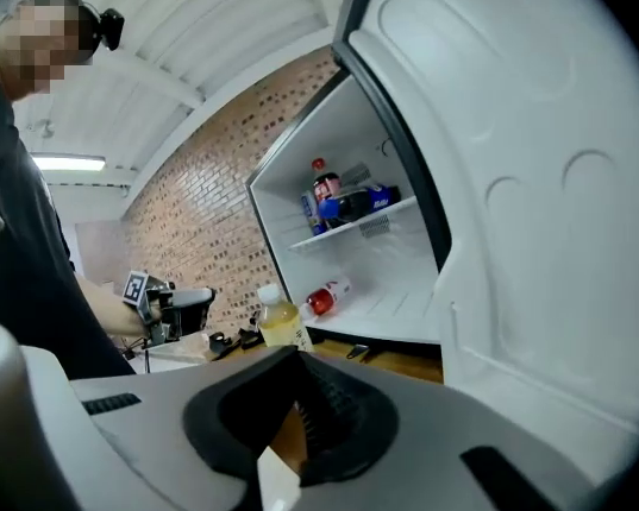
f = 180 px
Question: How far does the camera sit from pixel (369, 298)? Use metres. No need to be exact. Return JSON.
Answer: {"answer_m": 0.5}

Question: Please identify which of pixel (428, 169) and pixel (201, 185) is nearest the camera. Return JSON.
Answer: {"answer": "pixel (428, 169)"}

Question: What's the z-distance of pixel (149, 169) from the camera? Use metres. No need to be exact. Return JSON.
Answer: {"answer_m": 1.6}

Question: Of the two, pixel (174, 158) and pixel (146, 202), which one is farther back? Return JSON.
Answer: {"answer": "pixel (146, 202)"}

Question: Quick one: depth of pixel (377, 164)? Use metres. No need to be exact. Return JSON.
Answer: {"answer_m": 0.4}

